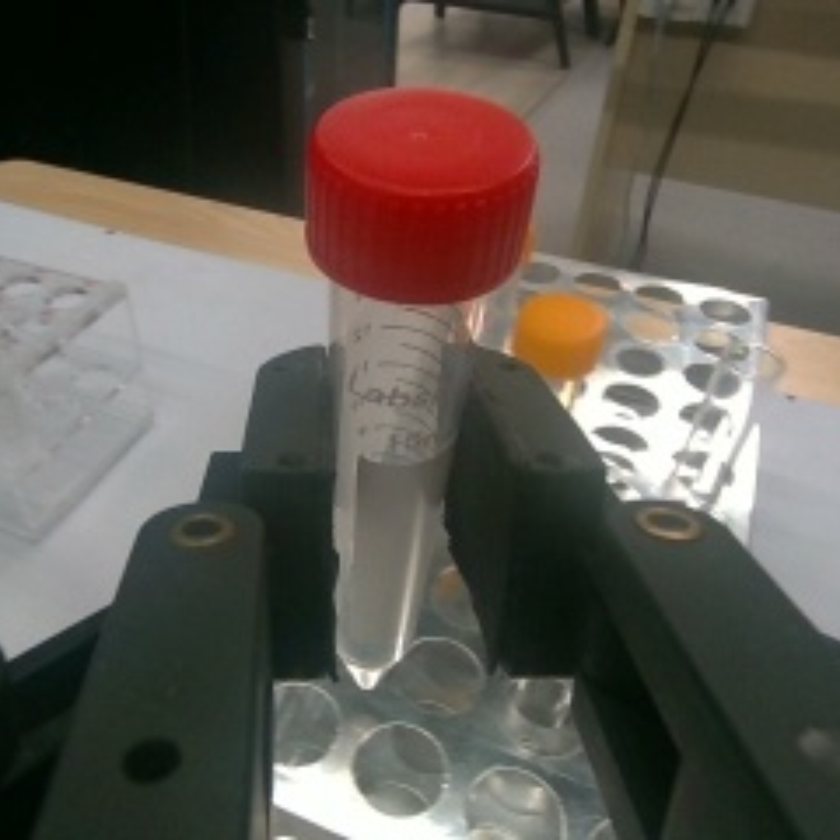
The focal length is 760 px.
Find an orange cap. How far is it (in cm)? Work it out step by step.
Pixel: (561, 320)
Edge pixels: (520, 322), (599, 349)
Apparent size = sqrt((599 - 520)**2 + (349 - 322)**2) = 83 px
Actual size ~ 1.9 cm
Distance = focal length * actual size / apparent size = 760 * 1.9 / 83 = 17.4 cm
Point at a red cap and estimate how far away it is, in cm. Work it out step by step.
Pixel: (421, 162)
Edge pixels: (309, 196), (533, 196)
Apparent size = 533 - 309 = 224 px
Actual size ~ 1.9 cm
Distance = focal length * actual size / apparent size = 760 * 1.9 / 224 = 6.4 cm
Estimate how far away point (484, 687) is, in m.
0.167
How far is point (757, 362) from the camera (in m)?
0.258
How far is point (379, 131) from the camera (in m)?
0.064
